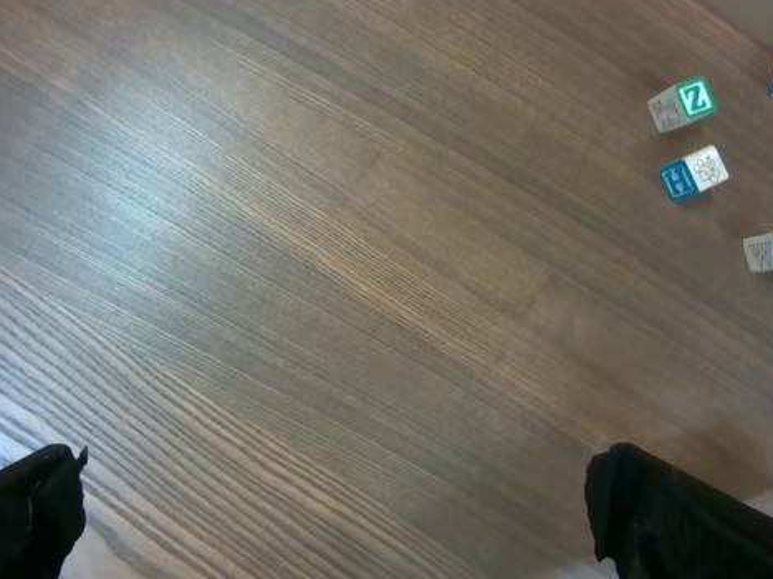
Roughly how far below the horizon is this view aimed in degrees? 77
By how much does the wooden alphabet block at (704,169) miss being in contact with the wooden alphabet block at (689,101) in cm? 2.3
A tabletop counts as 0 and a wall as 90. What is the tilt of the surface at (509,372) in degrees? 0
